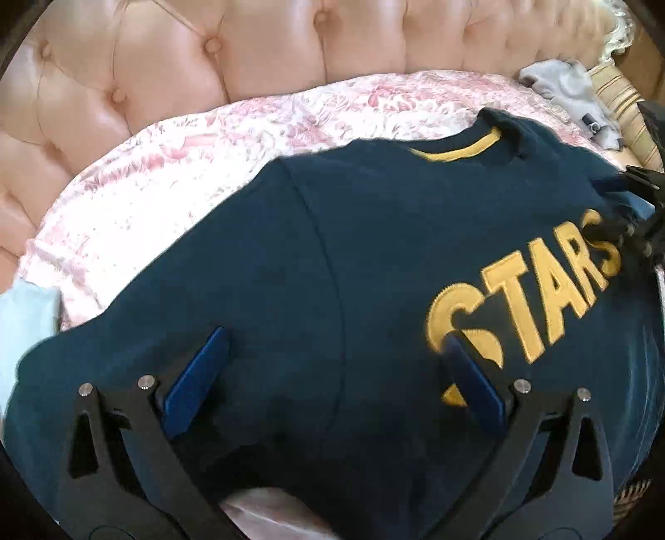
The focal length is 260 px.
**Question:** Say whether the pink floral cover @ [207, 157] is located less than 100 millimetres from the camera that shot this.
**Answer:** No.

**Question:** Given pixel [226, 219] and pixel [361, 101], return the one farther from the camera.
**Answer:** Pixel [361, 101].

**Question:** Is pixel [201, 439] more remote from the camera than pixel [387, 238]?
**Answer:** No.

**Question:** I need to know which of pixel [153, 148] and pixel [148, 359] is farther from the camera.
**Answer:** Pixel [153, 148].

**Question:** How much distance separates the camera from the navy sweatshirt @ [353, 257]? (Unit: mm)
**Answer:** Approximately 123 millimetres.

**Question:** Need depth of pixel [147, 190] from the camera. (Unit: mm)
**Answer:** Approximately 159 millimetres.

